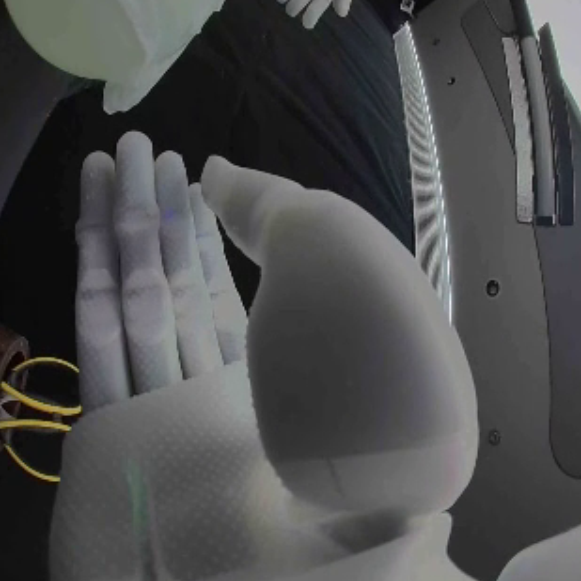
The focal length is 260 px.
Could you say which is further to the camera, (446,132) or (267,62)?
(446,132)

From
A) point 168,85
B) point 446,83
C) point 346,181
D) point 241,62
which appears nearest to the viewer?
point 168,85

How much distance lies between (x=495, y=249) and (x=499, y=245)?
0.027 metres

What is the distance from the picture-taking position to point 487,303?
1083mm

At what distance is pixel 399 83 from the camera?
177.7 centimetres

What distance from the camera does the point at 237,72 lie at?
79.2 centimetres

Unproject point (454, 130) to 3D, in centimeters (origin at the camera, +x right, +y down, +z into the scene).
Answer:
(114.4, -82.6, 138.8)

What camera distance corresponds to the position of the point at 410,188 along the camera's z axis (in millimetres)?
1547

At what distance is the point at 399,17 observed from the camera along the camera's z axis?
183.1 cm

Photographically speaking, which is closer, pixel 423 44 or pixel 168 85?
pixel 168 85

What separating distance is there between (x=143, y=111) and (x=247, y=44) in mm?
551

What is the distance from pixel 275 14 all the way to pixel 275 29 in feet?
0.336

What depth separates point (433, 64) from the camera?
1.577 m

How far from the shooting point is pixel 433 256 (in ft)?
4.426

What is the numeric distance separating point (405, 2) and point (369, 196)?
2.032 meters

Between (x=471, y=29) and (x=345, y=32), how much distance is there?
1.123 meters

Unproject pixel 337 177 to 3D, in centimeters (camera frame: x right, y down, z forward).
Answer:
(21.6, -39.9, 107.4)

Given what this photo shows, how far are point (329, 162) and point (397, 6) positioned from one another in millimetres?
2110

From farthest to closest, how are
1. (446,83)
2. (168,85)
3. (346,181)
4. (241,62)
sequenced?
1. (446,83)
2. (346,181)
3. (241,62)
4. (168,85)

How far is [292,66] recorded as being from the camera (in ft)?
3.215

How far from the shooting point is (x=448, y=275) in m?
1.269

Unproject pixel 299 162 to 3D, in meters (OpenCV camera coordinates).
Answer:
(0.042, -0.402, 0.944)

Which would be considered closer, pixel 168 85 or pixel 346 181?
pixel 168 85
